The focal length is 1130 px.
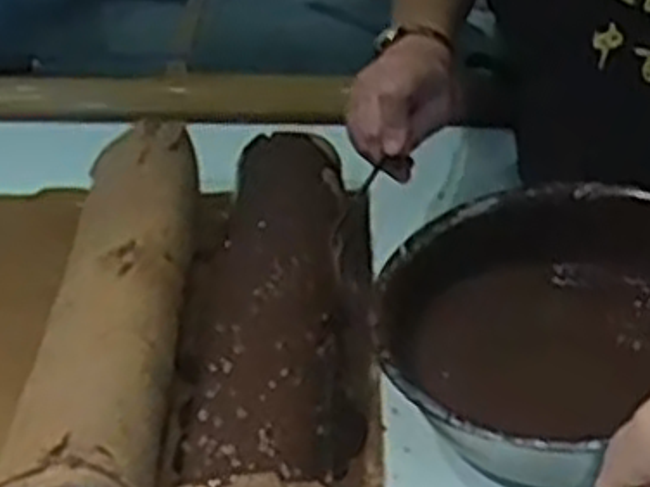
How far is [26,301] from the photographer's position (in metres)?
0.768

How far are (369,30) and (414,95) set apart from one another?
0.446m

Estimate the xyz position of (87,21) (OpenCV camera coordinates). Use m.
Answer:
(-0.269, -0.253, 1.324)

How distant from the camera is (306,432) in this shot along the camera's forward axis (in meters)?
0.631

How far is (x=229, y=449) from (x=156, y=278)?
0.158 meters

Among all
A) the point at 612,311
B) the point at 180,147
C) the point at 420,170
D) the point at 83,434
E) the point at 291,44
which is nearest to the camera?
the point at 83,434

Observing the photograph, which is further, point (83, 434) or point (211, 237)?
point (211, 237)

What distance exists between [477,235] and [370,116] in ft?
0.357

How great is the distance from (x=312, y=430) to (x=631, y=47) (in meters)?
0.339

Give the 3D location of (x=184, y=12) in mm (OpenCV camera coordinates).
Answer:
(-158, -260, 1301)

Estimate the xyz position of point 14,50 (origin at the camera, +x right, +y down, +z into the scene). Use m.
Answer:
(-0.315, -0.197, 1.192)

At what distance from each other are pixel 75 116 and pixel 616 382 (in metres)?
0.563

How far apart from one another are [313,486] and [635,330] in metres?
0.283

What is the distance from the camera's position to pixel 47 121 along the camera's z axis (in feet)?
3.420

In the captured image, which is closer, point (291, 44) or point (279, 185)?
point (279, 185)

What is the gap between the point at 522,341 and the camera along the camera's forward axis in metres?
0.802

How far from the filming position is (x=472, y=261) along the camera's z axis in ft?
2.563

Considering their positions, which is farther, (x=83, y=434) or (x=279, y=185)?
(x=279, y=185)

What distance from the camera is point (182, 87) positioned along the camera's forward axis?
109.1cm

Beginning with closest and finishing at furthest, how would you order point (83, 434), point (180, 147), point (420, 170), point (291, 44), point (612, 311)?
point (83, 434)
point (612, 311)
point (180, 147)
point (420, 170)
point (291, 44)

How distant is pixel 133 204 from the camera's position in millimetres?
807

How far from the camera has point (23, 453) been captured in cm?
61.0

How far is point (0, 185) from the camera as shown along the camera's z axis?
966 mm
